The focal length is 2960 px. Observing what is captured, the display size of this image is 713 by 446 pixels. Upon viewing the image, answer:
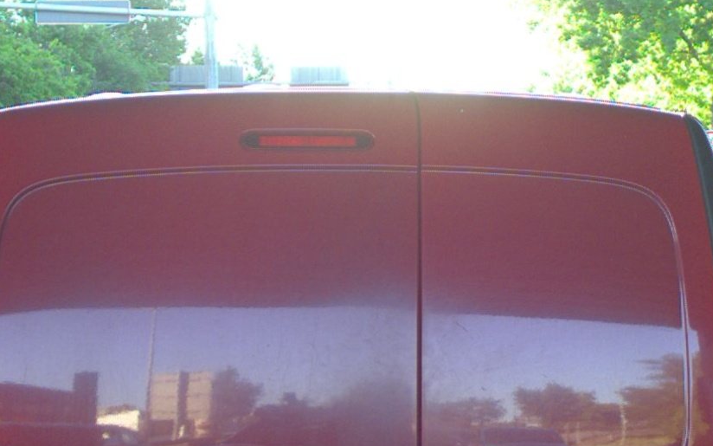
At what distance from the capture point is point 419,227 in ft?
16.8

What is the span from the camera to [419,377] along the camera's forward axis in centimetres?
505

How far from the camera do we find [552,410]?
5068 mm

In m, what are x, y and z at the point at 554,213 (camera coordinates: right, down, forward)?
(0.34, -0.02, 5.15)

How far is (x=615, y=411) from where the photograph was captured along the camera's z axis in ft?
16.7

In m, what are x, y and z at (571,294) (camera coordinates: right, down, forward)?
(0.37, 0.12, 5.14)

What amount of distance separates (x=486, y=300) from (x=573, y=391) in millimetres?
221

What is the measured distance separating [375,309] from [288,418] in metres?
0.24

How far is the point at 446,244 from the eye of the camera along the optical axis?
510 cm

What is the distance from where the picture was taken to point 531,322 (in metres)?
5.08

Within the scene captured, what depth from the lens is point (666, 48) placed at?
7554cm

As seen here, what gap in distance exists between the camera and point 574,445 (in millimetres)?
5069

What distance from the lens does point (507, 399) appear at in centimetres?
508

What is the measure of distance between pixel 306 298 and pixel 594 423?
1.77 ft

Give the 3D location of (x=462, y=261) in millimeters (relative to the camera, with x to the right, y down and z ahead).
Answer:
(183, 65, 5124)

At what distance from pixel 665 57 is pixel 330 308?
69.9 metres

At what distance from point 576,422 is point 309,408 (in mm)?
460
